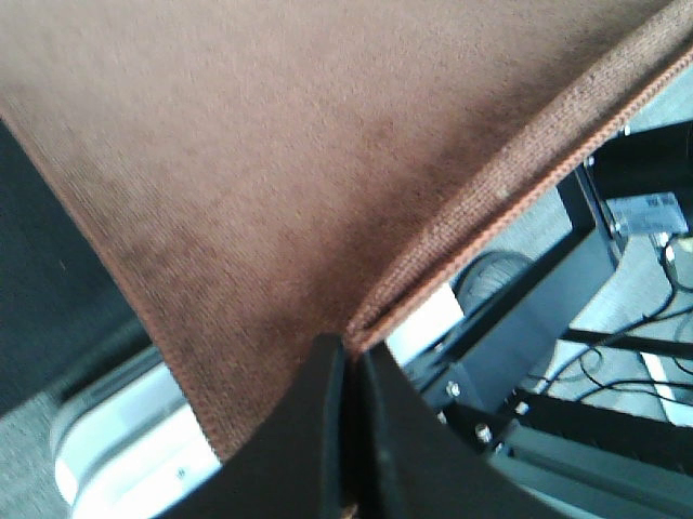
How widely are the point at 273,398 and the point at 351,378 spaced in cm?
2.5

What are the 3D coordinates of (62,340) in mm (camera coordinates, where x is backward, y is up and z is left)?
(-297, -57, 155)

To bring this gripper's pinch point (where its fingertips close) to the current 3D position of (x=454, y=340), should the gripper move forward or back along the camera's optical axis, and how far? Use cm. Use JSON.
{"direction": "forward", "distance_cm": 37.5}

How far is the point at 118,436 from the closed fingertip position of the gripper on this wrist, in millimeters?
500

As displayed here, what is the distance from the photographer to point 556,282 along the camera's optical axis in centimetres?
51.6

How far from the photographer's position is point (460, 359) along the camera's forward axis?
0.461m

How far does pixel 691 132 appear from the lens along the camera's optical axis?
0.483m

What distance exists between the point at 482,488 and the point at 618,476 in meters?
0.275

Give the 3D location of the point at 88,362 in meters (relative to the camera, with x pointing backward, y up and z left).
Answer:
(-0.306, -0.072, 0.145)

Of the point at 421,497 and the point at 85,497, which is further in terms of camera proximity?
the point at 85,497

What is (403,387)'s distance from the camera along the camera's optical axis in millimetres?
93

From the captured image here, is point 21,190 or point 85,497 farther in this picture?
point 85,497

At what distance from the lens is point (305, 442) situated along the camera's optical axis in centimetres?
7.6

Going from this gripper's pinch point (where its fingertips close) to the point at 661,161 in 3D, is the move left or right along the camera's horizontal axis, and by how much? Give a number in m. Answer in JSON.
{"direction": "right", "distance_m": 0.290}

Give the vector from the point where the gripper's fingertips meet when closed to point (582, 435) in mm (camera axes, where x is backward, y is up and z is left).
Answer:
(-330, -135, -199)

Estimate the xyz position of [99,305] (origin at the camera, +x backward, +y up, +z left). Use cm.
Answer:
(-30.6, -4.0, 13.9)

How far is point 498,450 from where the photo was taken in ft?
1.096

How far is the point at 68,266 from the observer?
0.299 metres

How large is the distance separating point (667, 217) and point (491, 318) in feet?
0.632

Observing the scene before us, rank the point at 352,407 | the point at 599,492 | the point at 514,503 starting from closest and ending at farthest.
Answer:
the point at 514,503, the point at 352,407, the point at 599,492

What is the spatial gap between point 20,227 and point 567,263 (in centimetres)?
45.8

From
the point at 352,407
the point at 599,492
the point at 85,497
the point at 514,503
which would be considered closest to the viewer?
the point at 514,503

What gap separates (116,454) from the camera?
0.504m

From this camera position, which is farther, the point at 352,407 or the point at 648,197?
the point at 648,197

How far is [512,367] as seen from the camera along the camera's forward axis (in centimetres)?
48.7

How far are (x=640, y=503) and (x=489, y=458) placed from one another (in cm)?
8.6

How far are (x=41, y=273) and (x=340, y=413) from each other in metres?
0.259
